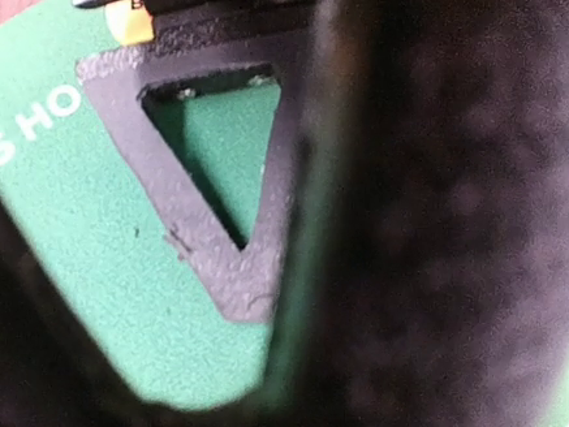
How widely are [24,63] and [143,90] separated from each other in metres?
0.055

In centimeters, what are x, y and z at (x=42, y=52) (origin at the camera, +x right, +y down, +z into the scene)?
(-7.7, -5.3, 12.1)

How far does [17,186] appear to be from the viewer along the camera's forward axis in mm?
106

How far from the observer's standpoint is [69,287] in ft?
0.329

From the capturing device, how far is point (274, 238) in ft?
0.332

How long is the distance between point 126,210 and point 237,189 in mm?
29

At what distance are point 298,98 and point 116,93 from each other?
4.4 cm

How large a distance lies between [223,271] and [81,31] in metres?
0.093

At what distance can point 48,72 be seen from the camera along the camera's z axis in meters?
0.119

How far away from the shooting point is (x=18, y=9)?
128 millimetres

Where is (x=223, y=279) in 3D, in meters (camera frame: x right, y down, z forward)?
(-0.014, 0.015, 0.101)

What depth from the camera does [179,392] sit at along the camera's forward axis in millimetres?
96

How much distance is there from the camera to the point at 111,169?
0.112m

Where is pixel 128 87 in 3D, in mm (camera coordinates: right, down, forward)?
(-38, -31, 101)

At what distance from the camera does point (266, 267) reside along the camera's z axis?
3.98 inches

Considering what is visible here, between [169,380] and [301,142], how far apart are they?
0.064 metres

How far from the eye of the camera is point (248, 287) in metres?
0.101

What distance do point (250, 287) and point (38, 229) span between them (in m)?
0.058
